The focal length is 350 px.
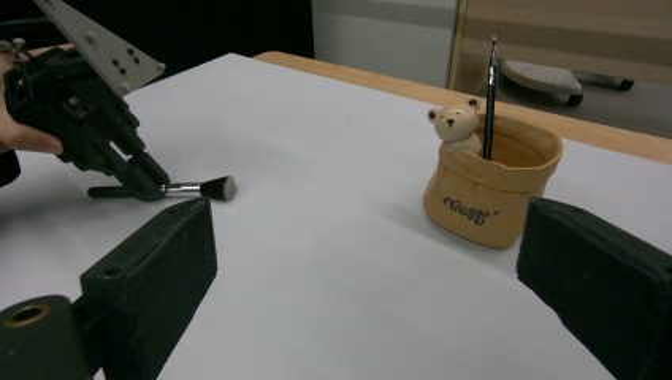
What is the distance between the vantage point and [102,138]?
11.15 inches

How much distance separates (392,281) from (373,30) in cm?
153.9

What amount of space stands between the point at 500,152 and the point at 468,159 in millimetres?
64

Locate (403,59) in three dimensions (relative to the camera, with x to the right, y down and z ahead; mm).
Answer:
(309, -592, 1541)

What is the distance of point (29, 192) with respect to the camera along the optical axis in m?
0.351

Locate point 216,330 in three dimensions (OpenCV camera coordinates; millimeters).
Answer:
(-77, 90, 222)

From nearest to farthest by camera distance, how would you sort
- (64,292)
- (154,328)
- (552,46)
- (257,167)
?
1. (154,328)
2. (64,292)
3. (257,167)
4. (552,46)

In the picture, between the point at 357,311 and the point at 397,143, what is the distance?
0.209m

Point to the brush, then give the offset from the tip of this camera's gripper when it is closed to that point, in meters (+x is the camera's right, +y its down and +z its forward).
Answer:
(197, 189), offset (-0.140, -0.010, 0.215)

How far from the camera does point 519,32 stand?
1.232 meters

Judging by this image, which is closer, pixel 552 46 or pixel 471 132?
pixel 471 132

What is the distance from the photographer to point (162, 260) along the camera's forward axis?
0.223ft

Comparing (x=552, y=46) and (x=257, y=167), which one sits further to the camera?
(x=552, y=46)

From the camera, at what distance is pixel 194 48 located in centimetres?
136.3

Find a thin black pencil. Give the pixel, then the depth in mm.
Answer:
(490, 95), 258 mm

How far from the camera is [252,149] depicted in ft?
1.279

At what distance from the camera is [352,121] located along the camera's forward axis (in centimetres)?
42.4

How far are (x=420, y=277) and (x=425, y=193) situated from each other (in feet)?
0.232

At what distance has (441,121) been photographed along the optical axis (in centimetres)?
22.4
